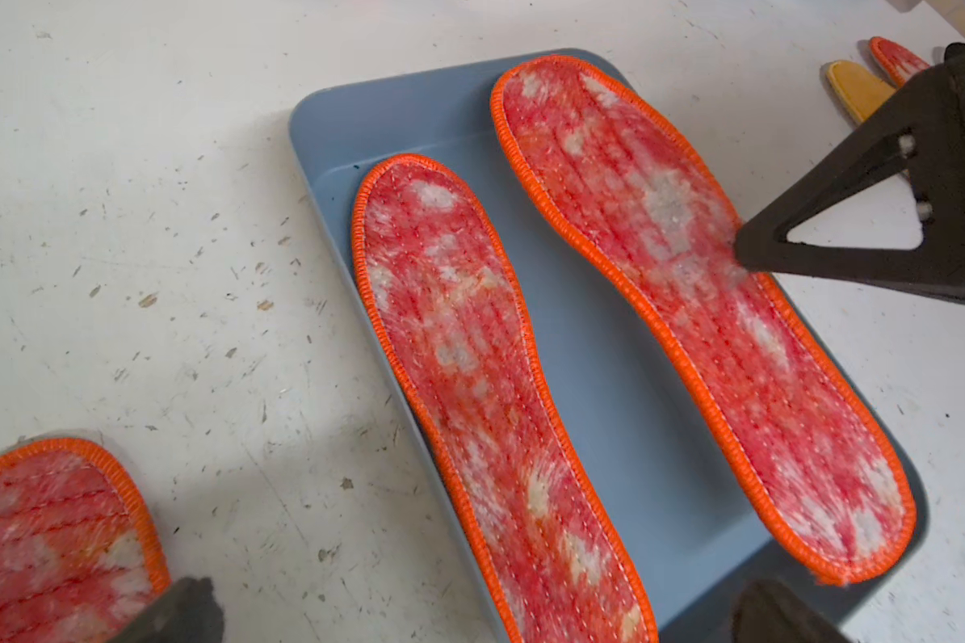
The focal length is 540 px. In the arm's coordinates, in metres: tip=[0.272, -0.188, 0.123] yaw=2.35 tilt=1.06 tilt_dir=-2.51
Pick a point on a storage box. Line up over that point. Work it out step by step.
Storage box: at (329, 126)
Spot straight below the gripper: (403, 637)
Error right in the image ≈ -0.052 m
Error up in the image ≈ 0.192 m
Image right, in the arm's axes = (cos(yaw), sin(yaw)) = (cos(2.35), sin(2.35)) = (-0.703, 0.711)
Image up, in the arm's axes = (-sin(yaw), cos(yaw)) = (-0.711, -0.703)
Move = error right * image right + error up * image up = -0.052 * (-0.703, 0.711) + 0.192 * (-0.711, -0.703) = (-0.100, -0.172) m
Goal = tip + move = (0.272, -0.188) + (-0.100, -0.172) = (0.172, -0.360) m
Distance to move = sqrt((-0.100)^2 + (-0.172)^2) = 0.199 m
Lined up already (within 0.02 m)? 0.199 >= 0.02, so no
